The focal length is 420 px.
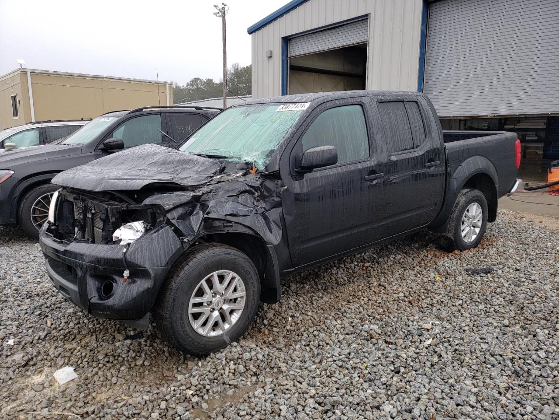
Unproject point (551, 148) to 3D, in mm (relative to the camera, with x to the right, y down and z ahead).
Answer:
(9246, -2069, 14133)

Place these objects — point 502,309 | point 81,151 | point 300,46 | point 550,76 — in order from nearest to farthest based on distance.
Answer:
point 502,309
point 81,151
point 550,76
point 300,46

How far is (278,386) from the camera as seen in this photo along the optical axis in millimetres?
2684

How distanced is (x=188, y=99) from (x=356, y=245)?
51.4 m

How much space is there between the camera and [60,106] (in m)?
21.8

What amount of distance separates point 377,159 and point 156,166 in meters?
1.97

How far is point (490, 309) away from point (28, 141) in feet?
34.6

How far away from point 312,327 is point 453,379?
113 cm

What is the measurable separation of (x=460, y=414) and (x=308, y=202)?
1770mm

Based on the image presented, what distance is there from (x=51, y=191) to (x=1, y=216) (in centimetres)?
67

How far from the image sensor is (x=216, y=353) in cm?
297

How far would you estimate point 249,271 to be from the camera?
3.04 m

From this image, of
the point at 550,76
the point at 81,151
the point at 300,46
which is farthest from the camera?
the point at 300,46

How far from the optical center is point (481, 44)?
1002 centimetres

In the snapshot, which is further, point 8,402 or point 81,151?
point 81,151

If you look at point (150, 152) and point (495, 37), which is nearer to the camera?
point (150, 152)

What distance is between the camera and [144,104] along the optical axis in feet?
79.1

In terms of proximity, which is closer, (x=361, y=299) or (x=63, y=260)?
(x=63, y=260)

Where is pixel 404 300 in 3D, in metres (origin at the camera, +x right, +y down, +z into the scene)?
(1.17, 0.85, 3.91)

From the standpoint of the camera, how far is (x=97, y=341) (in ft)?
10.5

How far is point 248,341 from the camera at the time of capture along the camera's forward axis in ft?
10.4

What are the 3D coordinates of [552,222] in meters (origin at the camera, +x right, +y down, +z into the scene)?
(4.44, 0.20, 6.77)

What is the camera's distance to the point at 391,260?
488cm
